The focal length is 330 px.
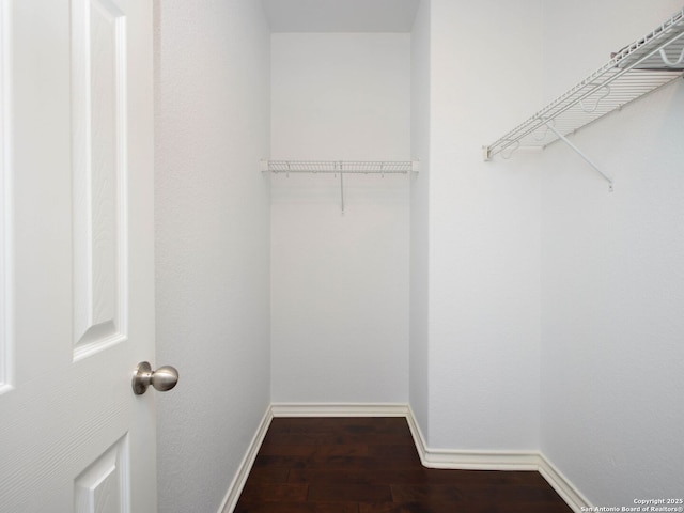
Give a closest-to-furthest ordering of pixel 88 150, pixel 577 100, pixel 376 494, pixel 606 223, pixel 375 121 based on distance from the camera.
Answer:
pixel 88 150 < pixel 577 100 < pixel 606 223 < pixel 376 494 < pixel 375 121

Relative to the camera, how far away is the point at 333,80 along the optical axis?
7.83 ft

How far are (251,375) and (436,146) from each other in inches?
66.0

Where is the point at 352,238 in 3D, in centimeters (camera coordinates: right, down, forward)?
(7, -13, 240)

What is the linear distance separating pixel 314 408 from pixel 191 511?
4.30ft

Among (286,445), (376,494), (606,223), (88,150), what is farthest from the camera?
(286,445)

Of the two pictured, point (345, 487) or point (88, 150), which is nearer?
point (88, 150)

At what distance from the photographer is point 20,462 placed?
1.36 feet

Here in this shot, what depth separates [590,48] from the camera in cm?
144

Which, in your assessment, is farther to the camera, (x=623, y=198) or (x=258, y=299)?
(x=258, y=299)

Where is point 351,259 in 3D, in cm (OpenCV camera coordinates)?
(7, 2, 240)

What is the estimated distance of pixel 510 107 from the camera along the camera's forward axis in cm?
180

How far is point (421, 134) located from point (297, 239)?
1105mm

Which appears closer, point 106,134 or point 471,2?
point 106,134

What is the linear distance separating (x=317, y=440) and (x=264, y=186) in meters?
1.68

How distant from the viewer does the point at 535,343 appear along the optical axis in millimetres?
1808

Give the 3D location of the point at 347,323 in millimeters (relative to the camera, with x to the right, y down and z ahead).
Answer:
(43, 493, 2408)

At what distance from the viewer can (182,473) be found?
1.08 metres

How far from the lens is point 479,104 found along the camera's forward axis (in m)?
1.80

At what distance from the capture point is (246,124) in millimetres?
1775

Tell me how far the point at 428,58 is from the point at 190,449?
7.21 feet

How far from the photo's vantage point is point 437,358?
5.98 feet

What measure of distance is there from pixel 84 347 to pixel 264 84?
210 cm
